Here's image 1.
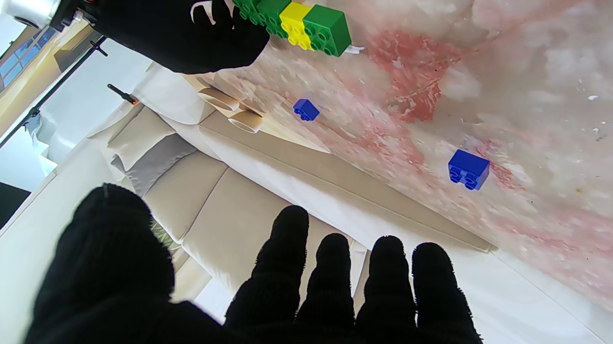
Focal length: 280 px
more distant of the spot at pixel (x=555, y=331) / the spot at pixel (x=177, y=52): The spot at pixel (x=555, y=331)
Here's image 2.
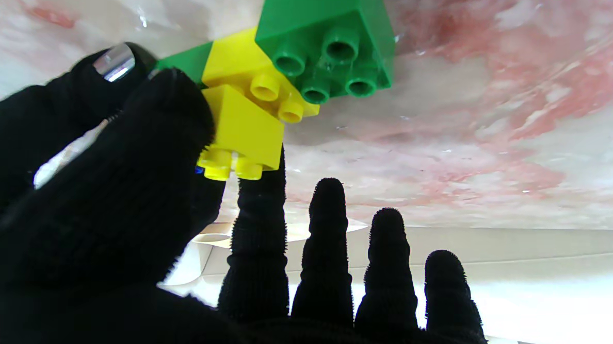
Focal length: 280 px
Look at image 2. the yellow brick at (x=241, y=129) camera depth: 9.9 cm
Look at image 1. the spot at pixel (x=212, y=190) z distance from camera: 71.8 cm
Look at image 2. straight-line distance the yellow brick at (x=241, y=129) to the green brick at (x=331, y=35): 4.3 cm
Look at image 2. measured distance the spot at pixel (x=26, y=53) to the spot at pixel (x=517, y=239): 44.0 cm
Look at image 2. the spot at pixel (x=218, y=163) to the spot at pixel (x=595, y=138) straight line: 18.4 cm
